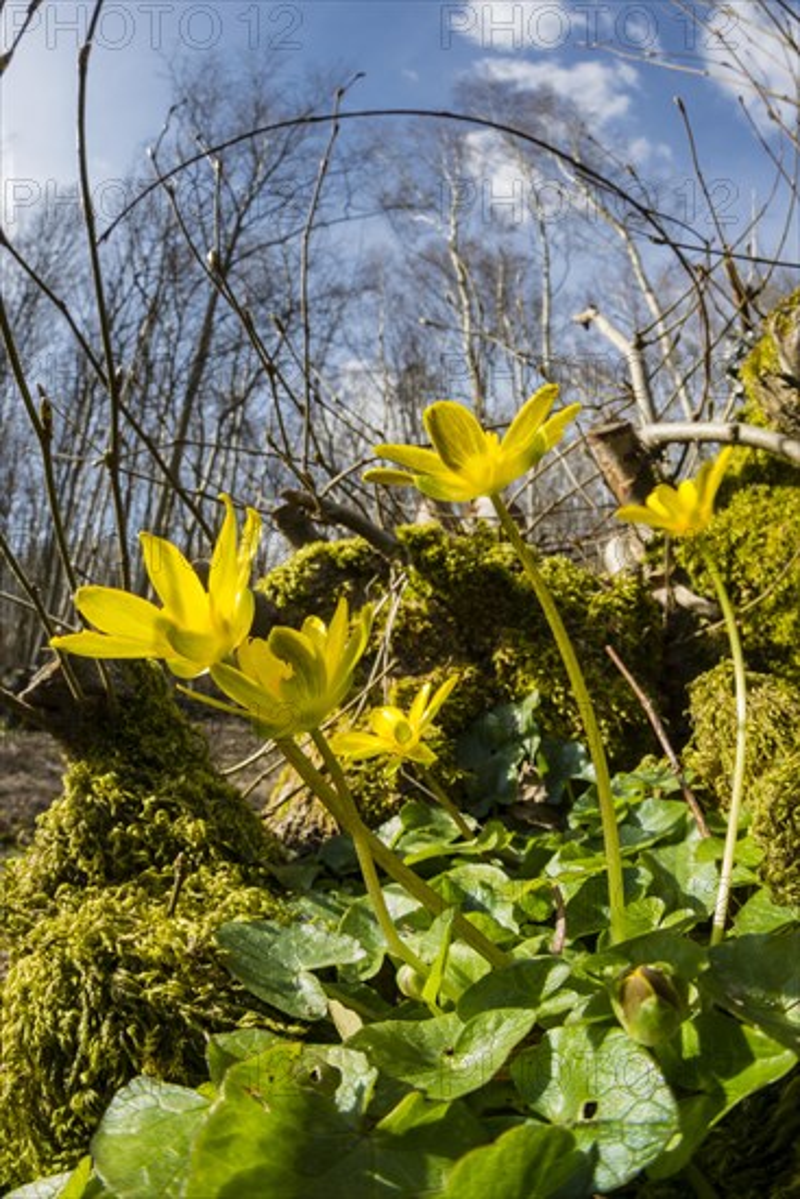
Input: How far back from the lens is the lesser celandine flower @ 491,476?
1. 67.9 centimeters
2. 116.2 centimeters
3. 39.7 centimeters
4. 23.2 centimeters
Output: 4
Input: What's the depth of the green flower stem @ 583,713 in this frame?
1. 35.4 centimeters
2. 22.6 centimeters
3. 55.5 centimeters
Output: 2
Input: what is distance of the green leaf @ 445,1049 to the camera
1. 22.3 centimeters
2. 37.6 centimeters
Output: 1
